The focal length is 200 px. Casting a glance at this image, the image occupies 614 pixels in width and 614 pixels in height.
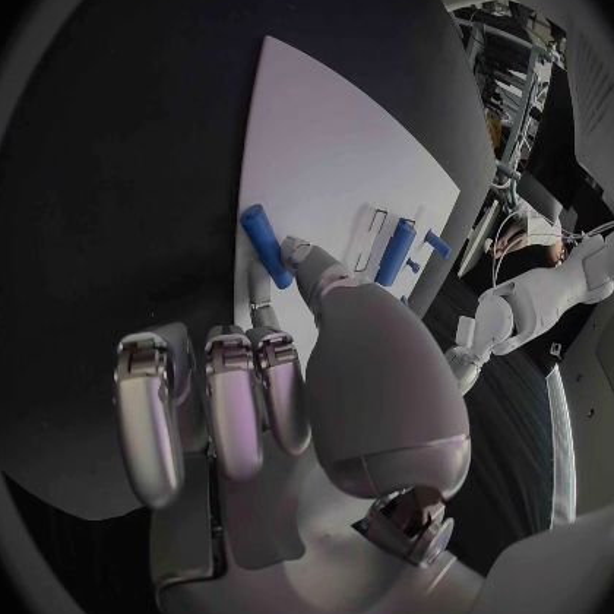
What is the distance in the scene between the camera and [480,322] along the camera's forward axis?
0.296 metres

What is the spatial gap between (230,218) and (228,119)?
4.5 centimetres

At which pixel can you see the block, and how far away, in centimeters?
(395, 253), 18.8 centimeters

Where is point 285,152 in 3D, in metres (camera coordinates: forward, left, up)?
(0.100, 0.013, 0.071)

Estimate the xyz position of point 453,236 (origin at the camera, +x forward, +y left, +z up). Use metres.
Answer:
(0.419, -0.387, 0.152)

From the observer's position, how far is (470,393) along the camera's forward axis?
1.025m

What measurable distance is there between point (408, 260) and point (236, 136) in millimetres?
265

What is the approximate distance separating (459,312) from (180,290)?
228.0 centimetres

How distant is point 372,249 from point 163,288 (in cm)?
17.9

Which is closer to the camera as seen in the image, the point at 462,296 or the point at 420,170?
the point at 420,170

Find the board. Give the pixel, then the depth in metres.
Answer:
(351,148), 0.122 metres

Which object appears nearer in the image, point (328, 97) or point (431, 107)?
point (328, 97)

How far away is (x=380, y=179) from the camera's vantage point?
0.506 ft

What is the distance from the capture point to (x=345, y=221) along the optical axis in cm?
16.1

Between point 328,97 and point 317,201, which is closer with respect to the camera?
point 328,97

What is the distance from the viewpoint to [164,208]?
80 mm

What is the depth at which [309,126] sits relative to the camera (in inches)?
3.86

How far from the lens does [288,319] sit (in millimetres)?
187

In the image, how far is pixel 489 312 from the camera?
0.926 ft

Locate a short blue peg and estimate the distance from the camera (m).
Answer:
[266, 243], 0.116 m
